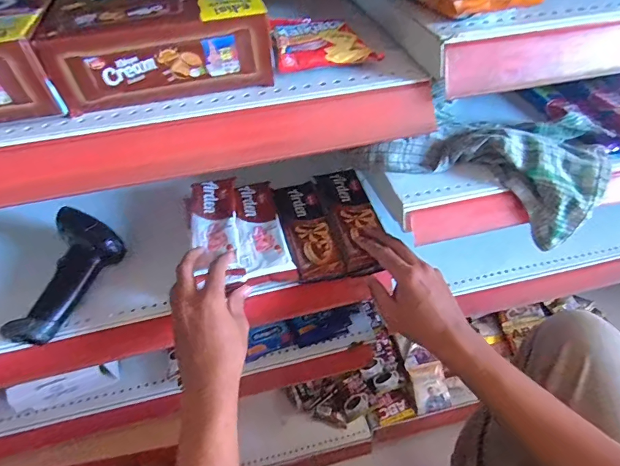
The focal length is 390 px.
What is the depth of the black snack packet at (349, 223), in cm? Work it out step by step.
Edges: (335, 172), (373, 273)
Physical size: about 14.5 cm
Size in pixels = sqrt((373 - 335)^2 + (273 - 172)^2) = 108 px
Distance from the camera = focal length * physical size / size in pixels = 390 * 14.5 / 108 = 52.4 cm
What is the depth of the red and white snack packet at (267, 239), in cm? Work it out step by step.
Edges: (243, 185), (273, 281)
Physical size: about 13.3 cm
Size in pixels = sqrt((273 - 243)^2 + (281 - 185)^2) = 101 px
Distance from the camera = focal length * physical size / size in pixels = 390 * 13.3 / 101 = 51.4 cm
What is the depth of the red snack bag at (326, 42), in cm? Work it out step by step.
Edges: (275, 67), (383, 54)
Physical size: about 9.5 cm
Size in pixels = sqrt((383 - 275)^2 + (67 - 54)^2) = 109 px
Distance from the camera = focal length * physical size / size in pixels = 390 * 9.5 / 109 = 34.0 cm
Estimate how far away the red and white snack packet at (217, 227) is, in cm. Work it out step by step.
Edges: (215, 180), (229, 291)
Physical size: about 13.9 cm
Size in pixels = sqrt((229 - 215)^2 + (291 - 180)^2) = 112 px
Distance from the camera = focal length * physical size / size in pixels = 390 * 13.9 / 112 = 48.4 cm
